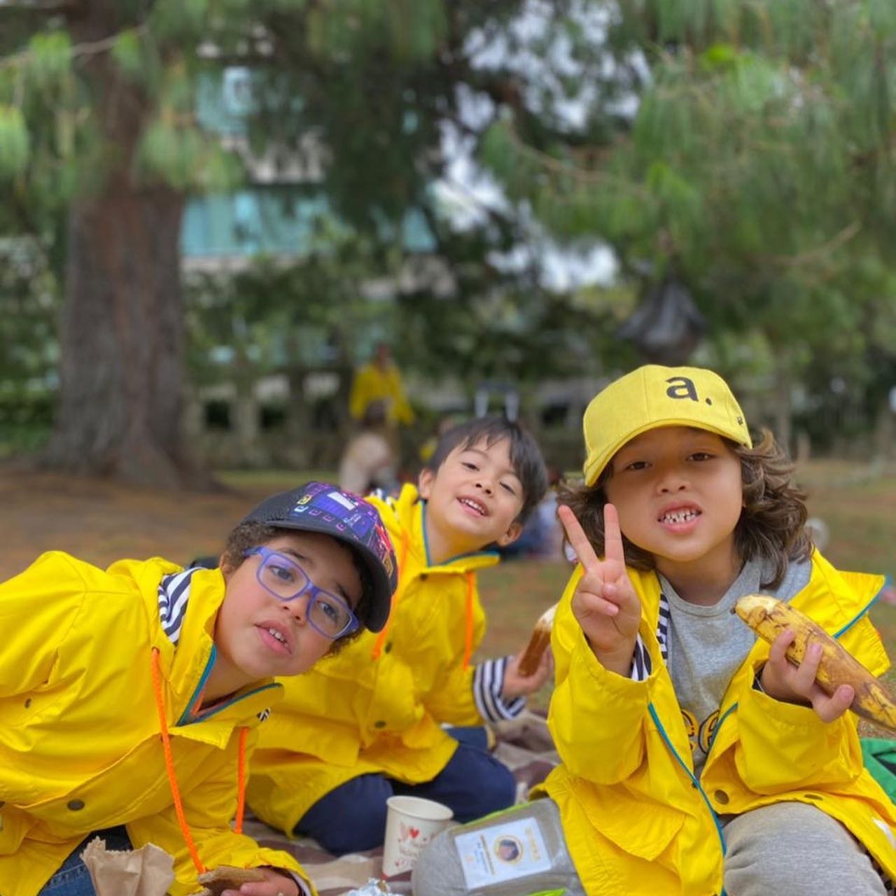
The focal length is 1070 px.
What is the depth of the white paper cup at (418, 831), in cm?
208.6
